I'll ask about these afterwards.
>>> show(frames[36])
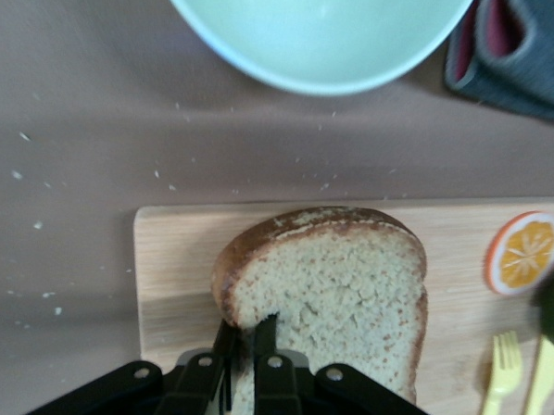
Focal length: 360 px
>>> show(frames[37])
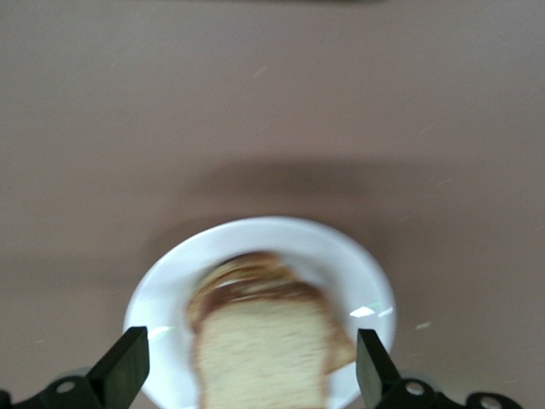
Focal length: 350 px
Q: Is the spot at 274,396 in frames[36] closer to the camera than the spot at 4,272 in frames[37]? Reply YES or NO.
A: YES.
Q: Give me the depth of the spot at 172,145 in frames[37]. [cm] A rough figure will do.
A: 28 centimeters.
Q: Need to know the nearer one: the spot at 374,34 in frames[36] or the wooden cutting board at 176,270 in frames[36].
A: The spot at 374,34 in frames[36].
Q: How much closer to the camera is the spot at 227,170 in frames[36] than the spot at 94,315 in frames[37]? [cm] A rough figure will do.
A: 14 centimeters.
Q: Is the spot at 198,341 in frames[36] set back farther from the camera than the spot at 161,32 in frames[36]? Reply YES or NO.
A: YES.
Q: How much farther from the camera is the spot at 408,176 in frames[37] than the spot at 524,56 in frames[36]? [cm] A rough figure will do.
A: 15 centimeters.
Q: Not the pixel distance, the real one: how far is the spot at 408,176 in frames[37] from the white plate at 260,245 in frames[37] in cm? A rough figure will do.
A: 14 centimeters.
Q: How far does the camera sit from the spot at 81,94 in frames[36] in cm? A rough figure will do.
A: 15 centimeters.
